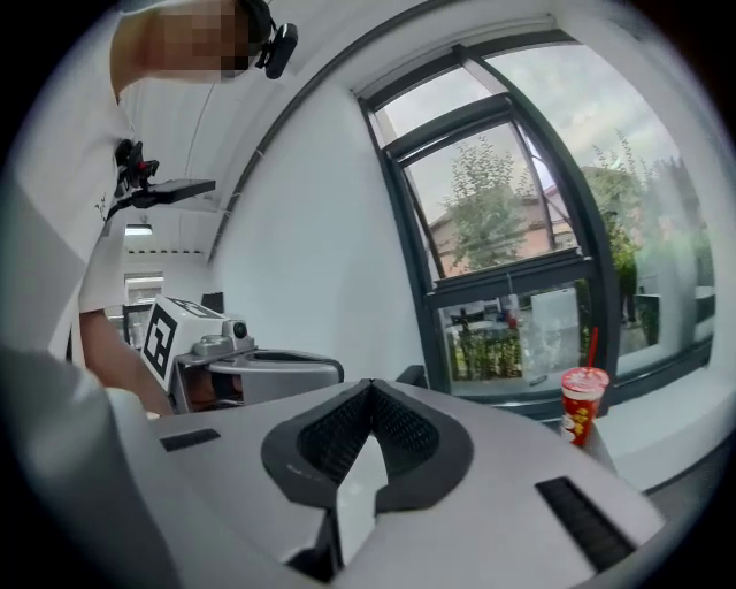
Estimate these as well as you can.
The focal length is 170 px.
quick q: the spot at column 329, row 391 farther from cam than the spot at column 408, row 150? No
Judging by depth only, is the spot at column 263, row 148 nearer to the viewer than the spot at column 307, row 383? No
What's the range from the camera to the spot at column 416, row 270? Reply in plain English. Approximately 0.753 metres.
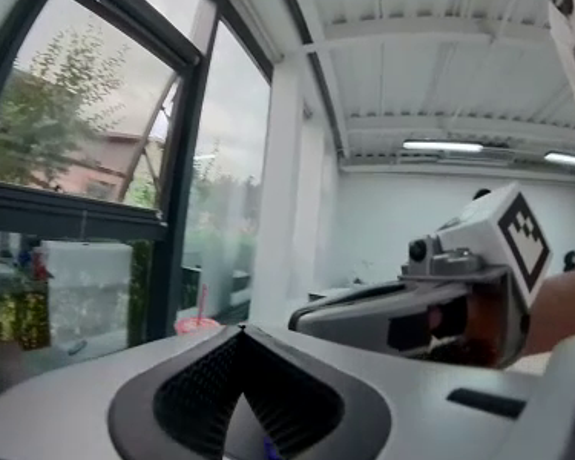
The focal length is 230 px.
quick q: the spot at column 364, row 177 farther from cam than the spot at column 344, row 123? Yes
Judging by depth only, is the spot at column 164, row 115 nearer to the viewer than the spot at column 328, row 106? Yes
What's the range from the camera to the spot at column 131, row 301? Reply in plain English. Approximately 0.893 metres.
